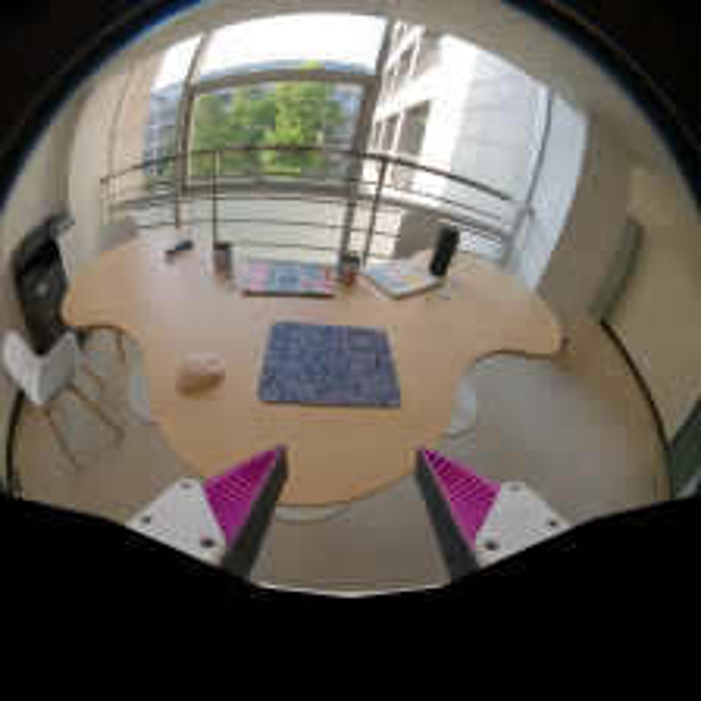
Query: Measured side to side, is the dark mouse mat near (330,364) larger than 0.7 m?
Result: no
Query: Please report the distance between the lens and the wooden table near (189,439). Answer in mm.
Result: approximately 424 mm
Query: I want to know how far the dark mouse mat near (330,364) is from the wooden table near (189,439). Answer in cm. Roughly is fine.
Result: approximately 35 cm
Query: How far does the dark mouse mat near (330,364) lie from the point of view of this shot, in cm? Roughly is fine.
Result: approximately 62 cm
